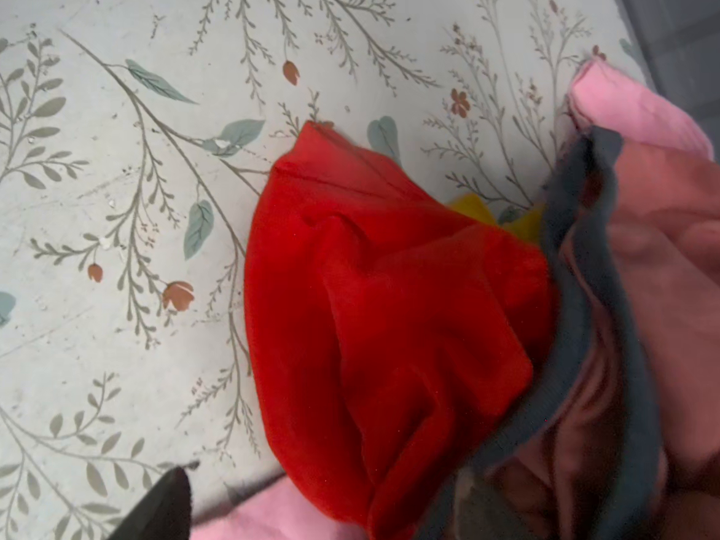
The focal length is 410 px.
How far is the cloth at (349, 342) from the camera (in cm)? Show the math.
Actual size ≈ 12.0 cm
Edges: (269, 445), (453, 210)
Size in pixels = √((453 − 269)² + (445 − 210)²) = 298 px
Depth = focal length × actual size ÷ size in pixels = 410 × 12.0 ÷ 298 = 16.5 cm
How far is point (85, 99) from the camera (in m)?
0.155
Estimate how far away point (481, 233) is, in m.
0.172
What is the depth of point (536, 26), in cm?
25.3
